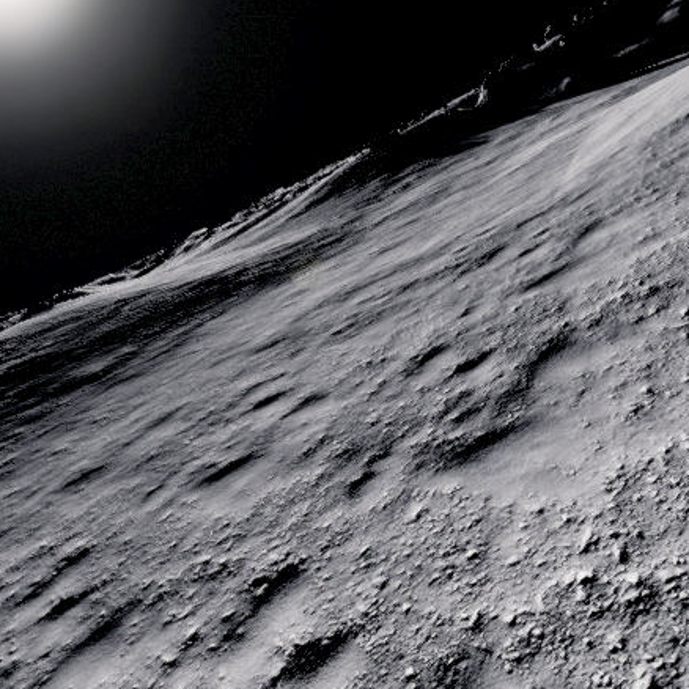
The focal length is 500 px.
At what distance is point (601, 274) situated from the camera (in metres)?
6.87

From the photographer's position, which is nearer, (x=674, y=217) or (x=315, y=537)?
(x=315, y=537)

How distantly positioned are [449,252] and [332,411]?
21.5ft

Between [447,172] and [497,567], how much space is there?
2488 cm

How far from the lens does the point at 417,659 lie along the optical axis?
10.5ft

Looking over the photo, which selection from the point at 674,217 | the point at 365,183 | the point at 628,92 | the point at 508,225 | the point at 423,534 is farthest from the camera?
the point at 365,183

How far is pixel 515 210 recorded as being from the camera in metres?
12.9

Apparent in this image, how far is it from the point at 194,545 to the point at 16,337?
2579 centimetres

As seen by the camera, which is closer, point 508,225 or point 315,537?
point 315,537

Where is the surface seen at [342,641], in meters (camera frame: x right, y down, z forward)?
(-0.01, 2.20, 3.69)

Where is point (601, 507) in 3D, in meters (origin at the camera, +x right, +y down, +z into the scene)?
(1.88, 1.19, 3.48)

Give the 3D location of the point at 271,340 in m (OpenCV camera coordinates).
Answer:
(-1.77, -0.09, 12.75)

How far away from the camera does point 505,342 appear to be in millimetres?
6696

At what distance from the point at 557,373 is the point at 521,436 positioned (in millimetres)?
1049

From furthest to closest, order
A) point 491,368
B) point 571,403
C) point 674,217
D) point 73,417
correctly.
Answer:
point 73,417 → point 674,217 → point 491,368 → point 571,403

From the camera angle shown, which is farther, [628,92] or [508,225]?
[628,92]

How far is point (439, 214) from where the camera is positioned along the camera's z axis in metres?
17.3

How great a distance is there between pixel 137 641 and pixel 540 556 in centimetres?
397

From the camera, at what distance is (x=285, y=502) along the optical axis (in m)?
5.93

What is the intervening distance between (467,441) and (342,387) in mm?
3301

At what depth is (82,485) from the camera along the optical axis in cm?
975

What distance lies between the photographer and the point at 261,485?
659cm

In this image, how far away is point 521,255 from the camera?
9651 millimetres
